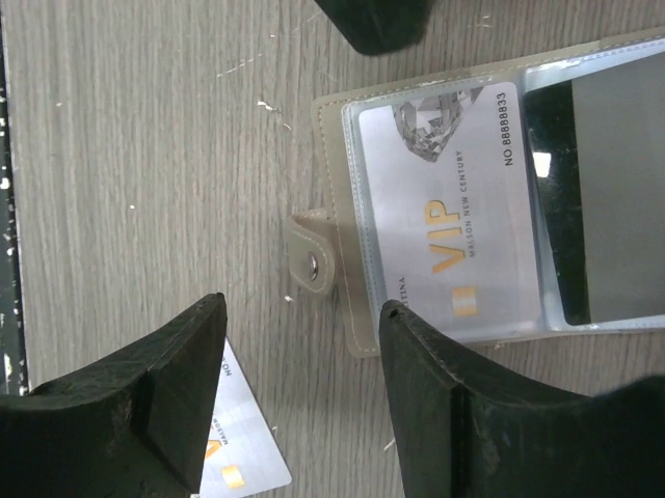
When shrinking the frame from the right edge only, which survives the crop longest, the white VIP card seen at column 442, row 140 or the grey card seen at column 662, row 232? The white VIP card.
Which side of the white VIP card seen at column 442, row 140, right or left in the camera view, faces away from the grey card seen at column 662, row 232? Left.
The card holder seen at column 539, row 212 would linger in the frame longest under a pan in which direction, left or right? Right.
